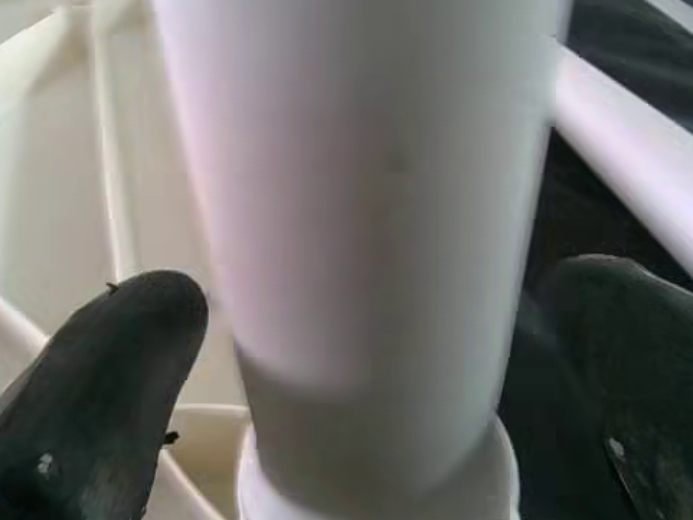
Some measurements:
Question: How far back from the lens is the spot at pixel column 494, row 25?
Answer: around 4.4 cm

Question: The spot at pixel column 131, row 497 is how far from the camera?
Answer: around 6.3 cm

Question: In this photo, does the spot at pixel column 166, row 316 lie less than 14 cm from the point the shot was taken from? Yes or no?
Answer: yes

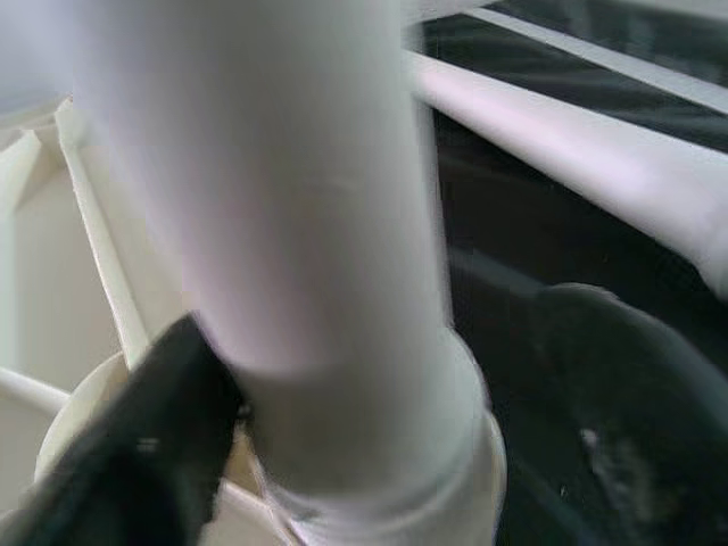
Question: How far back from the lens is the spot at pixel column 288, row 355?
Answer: around 6.1 cm

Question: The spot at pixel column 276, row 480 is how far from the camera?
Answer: around 7.7 cm

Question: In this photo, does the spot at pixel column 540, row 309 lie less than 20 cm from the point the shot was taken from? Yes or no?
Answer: yes

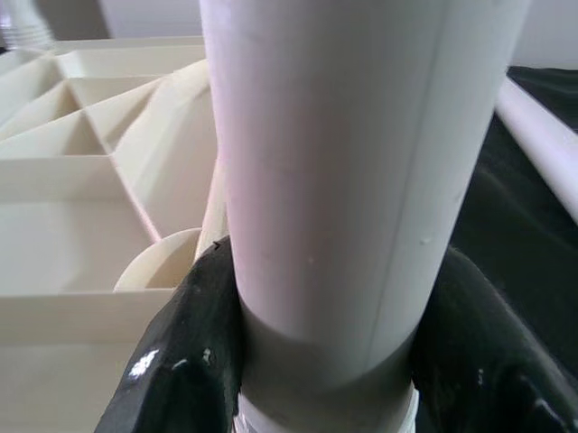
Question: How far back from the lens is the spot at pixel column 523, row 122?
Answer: around 36.3 cm

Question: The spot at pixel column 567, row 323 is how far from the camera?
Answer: around 19.0 cm

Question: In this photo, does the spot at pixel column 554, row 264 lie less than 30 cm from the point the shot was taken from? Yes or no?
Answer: yes

